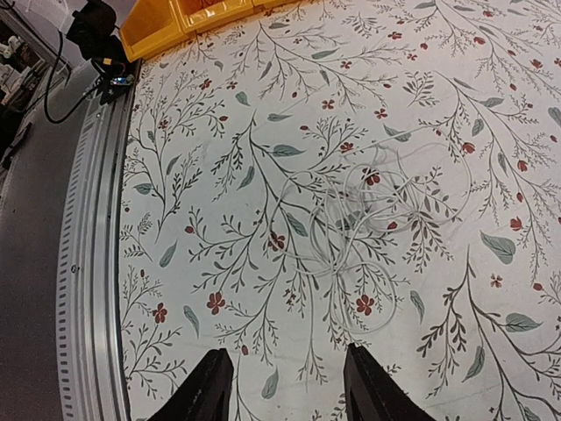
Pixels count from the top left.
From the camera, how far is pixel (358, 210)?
0.233 metres
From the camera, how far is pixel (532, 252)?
0.172 metres
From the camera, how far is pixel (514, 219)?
0.187 metres
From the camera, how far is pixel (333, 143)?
0.266 metres
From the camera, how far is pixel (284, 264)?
0.236 metres
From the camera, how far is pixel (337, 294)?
0.214 metres
